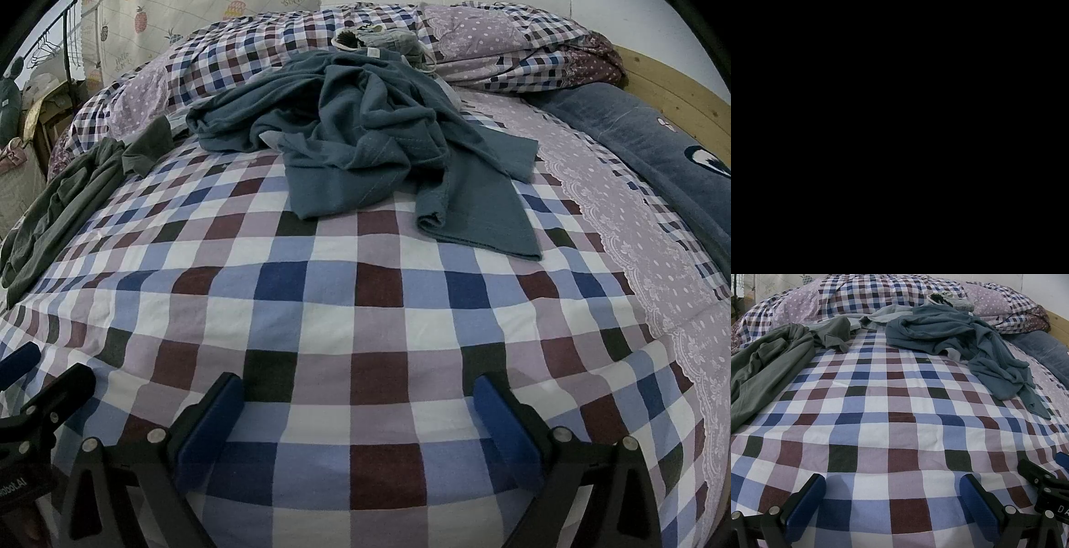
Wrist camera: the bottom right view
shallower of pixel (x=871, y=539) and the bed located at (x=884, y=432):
pixel (x=871, y=539)
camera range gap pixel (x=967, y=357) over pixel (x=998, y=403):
0.076 meters
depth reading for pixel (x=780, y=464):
0.098 meters
